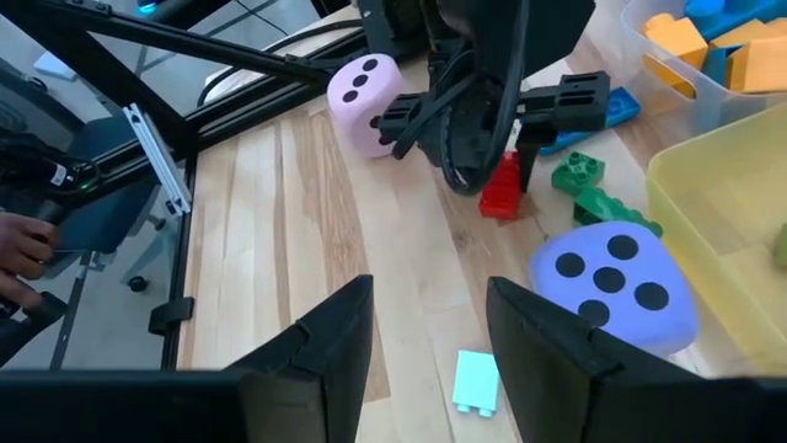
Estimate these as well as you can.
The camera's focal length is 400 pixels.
Which direction, right or left, should a viewer glance to move from the pink die at column 367, row 84 over to the blue block at column 624, row 106 in this picture? -> right
A scanner reads this picture one horizontal line at a time, beginning with the bottom line. Which of the blue block at column 624, row 106 or the green block at column 578, row 174 does it reach first? -> the green block
Should a gripper that must stay clear of the blue block at column 624, row 106 avoid moving left from the pink die at column 367, row 84, as seen by the camera? -> no
Reading the photo as a north-up map, which of the blue block at column 624, row 106 or the green block at column 578, row 174 would you reach first when walking in from its northern edge? -> the blue block
